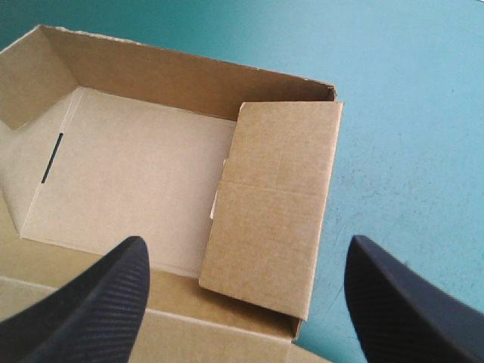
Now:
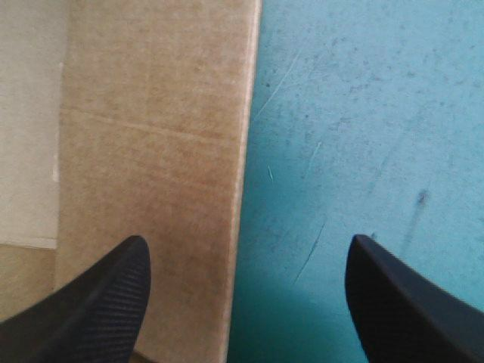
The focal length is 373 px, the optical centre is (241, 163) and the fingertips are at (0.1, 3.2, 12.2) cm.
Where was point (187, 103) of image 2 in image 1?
[298, 180]
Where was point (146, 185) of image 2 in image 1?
[271, 217]
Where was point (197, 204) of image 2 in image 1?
[300, 224]
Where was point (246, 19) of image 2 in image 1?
[331, 148]
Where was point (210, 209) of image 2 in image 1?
[308, 226]
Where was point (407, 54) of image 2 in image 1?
[393, 182]
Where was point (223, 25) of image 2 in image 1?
[319, 150]
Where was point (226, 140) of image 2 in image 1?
[318, 196]
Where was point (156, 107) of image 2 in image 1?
[281, 181]
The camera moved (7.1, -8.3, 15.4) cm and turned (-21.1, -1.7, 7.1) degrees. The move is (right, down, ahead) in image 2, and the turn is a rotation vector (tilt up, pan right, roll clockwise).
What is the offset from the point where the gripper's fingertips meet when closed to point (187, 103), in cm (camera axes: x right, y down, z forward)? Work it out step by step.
Match in image 1: (298, 180)
Lens distortion: small
Without the rotation = (298, 180) rotated by (21.1, 1.7, -7.1) degrees = (306, 30)
Disparity in x = 306 − 187 = 119 px
Pixels from centre = 306 − 241 = 65 px
Depth = (focal length × move right − pixels from centre × move ahead) / disparity = (373 × 7.1 − 65 × 15.4) / 119 = (2648.3 − 1001) / 119 = 1647.3 / 119 = 13.8 cm
Right of the camera = (x − centre x) × depth / focal length = (187 − 241) × 13.8 / 373 = -2.0 cm
Down from the camera = (y − centre y) × depth / focal length = (103 − 163) × 13.8 / 373 = -2.2 cm
Offset = (right, down, depth) − fingertips = (-2.0, -2.2, 13.8) − (0.1, 3.2, 12.2) = (-2.1, -5.4, 1.6) cm
Would closing now pinch that exact spot? no
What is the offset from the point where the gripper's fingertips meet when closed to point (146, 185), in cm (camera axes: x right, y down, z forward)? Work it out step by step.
Match in image 1: (271, 217)
Lens distortion: small
Without the rotation = (271, 217) rotated by (21.1, 1.7, -7.1) degrees = (281, 73)
Disparity in x = 281 − 146 = 135 px
Pixels from centre = 281 − 241 = 40 px
Depth = (focal length × move right − pixels from centre × move ahead) / disparity = (373 × 7.1 − 40 × 15.4) / 135 = (2648.3 − 616) / 135 = 2032.3 / 135 = 15.1 cm
Right of the camera = (x − centre x) × depth / focal length = (146 − 241) × 15.1 / 373 = -3.8 cm
Down from the camera = (y − centre y) × depth / focal length = (185 − 163) × 15.1 / 373 = 0.9 cm
Offset = (right, down, depth) − fingertips = (-3.8, 0.9, 15.1) − (0.1, 3.2, 12.2) = (-3.9, -2.3, 2.9) cm
Would closing now pinch that exact spot? no
